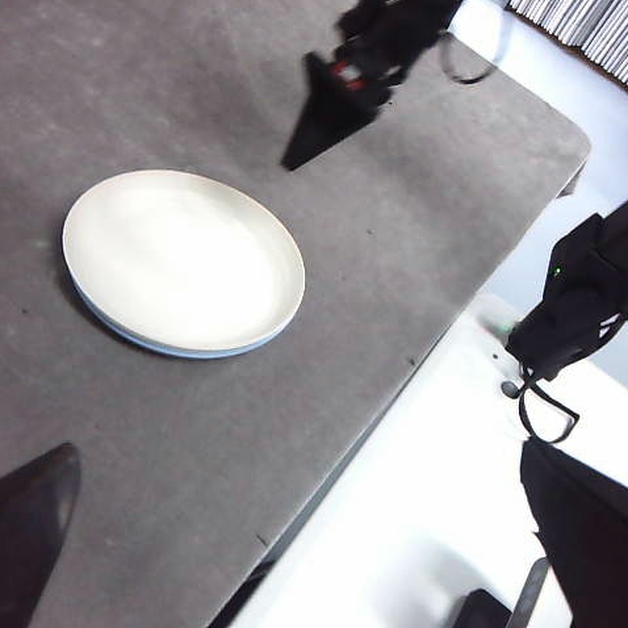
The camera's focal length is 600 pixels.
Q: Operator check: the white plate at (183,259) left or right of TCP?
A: Left, I think.
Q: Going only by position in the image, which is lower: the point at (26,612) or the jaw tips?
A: The point at (26,612) is lower in the image.
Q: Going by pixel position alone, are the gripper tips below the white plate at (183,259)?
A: Yes.
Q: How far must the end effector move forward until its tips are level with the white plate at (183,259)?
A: Roughly 41.2 cm.
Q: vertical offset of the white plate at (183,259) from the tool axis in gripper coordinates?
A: It's 7.1 cm down in the gripper's frame.
